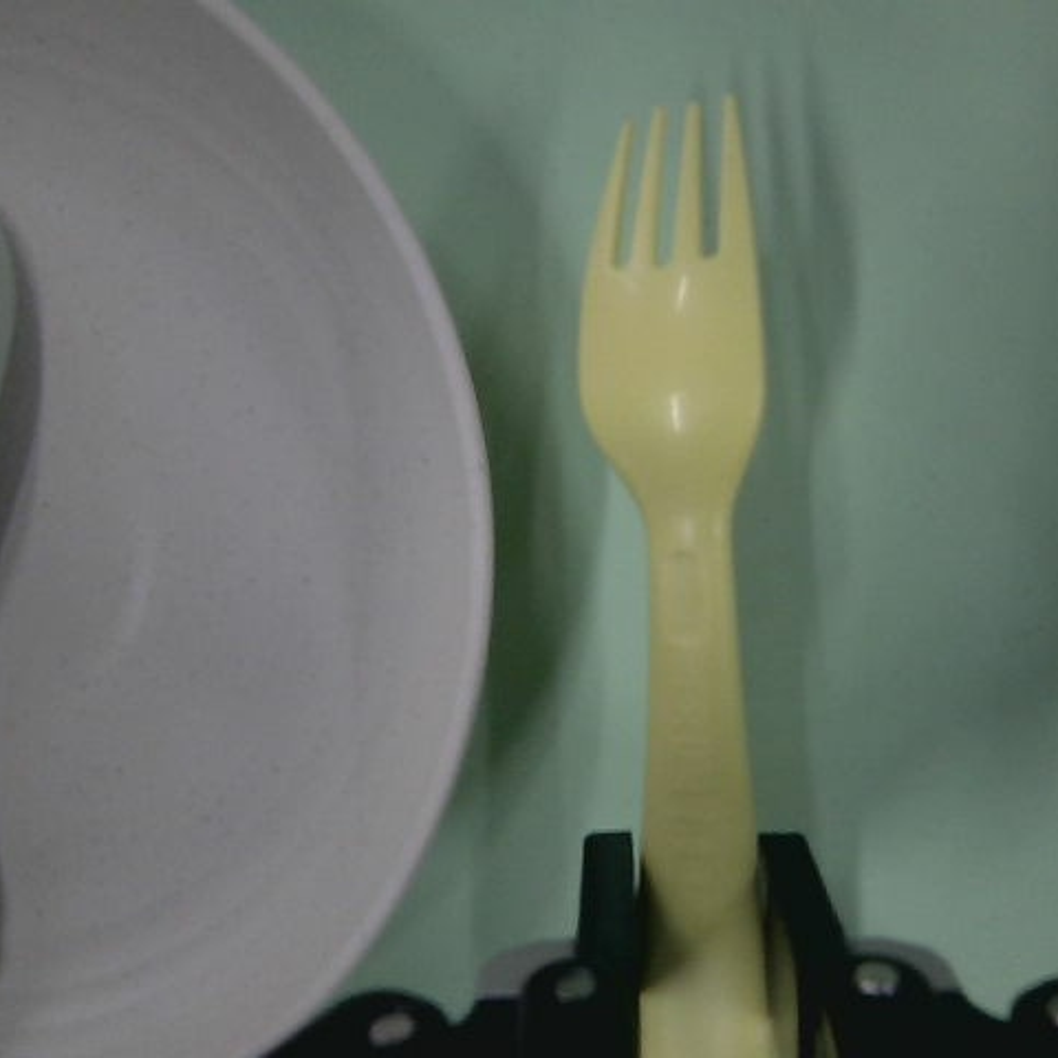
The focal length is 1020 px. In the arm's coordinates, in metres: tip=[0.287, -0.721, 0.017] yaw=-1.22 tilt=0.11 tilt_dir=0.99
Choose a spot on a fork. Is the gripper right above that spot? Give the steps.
Fork: pixel (671, 320)
Going straight down, the gripper lands at: (695, 900)
Error right in the image ≈ -0.002 m
Error up in the image ≈ 0.089 m
Image right, in the arm's axes = (cos(yaw), sin(yaw)) = (cos(-1.22), sin(-1.22)) = (0.344, -0.939)
Image up, in the arm's axes = (-sin(yaw), cos(yaw)) = (0.939, 0.344)
Move = error right · image right + error up · image up = -0.002 · (0.344, -0.939) + 0.089 · (0.939, 0.344) = (0.083, 0.032) m
Goal = tip + move = (0.287, -0.721) + (0.083, 0.032) = (0.370, -0.689) m
Distance to move = √(0.083² + 0.032²) = 0.089 m
Lined up (within 0.02 m)? 0.089 ≥ 0.02, so no
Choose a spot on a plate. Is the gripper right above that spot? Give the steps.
Plate: pixel (230, 583)
Going straight down, the gripper lands at: (695, 900)
Error right in the image ≈ -0.080 m
Error up in the image ≈ 0.050 m
Image right, in the arm's axes = (cos(yaw), sin(yaw)) = (cos(-1.22), sin(-1.22)) = (0.344, -0.939)
Image up, in the arm's axes = (-sin(yaw), cos(yaw)) = (0.939, 0.344)
Move = error right · image right + error up · image up = -0.080 · (0.344, -0.939) + 0.050 · (0.939, 0.344) = (0.019, 0.092) m
Goal = tip + move = (0.287, -0.721) + (0.019, 0.092) = (0.306, -0.629) m
Distance to move = √(0.019² + 0.092²) = 0.094 m
Lined up (within 0.02 m)? 0.094 ≥ 0.02, so no
